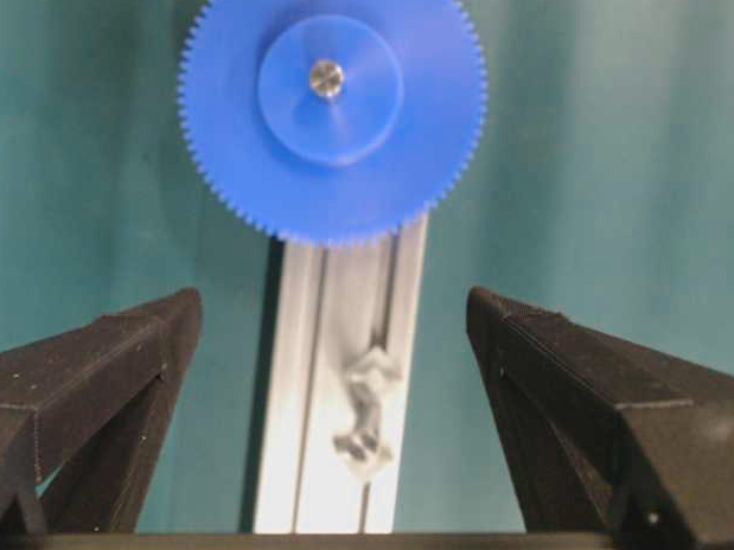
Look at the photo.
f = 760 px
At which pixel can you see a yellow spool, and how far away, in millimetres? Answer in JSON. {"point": null, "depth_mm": null}
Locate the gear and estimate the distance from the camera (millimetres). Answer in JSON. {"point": [332, 187], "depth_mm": 280}
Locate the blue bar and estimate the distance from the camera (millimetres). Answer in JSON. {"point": null, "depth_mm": null}
